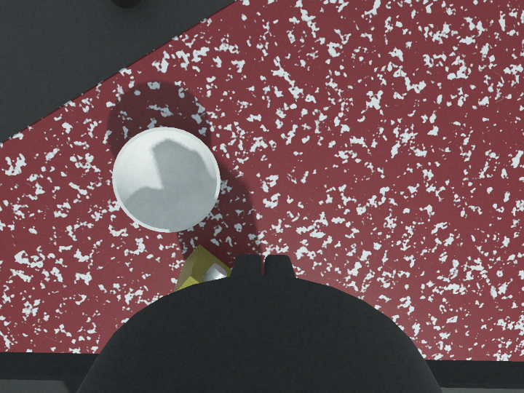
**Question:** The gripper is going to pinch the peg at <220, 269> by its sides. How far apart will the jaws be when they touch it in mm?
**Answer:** 15 millimeters.

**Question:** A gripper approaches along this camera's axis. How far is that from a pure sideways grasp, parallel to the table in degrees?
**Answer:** 79 degrees.

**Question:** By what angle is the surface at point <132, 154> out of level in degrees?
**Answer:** 55 degrees.

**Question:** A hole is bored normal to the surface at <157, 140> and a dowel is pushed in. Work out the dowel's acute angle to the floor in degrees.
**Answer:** 40 degrees.

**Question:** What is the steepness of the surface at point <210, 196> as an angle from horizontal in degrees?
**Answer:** 60 degrees.

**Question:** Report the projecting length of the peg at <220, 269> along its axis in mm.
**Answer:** 14 millimeters.

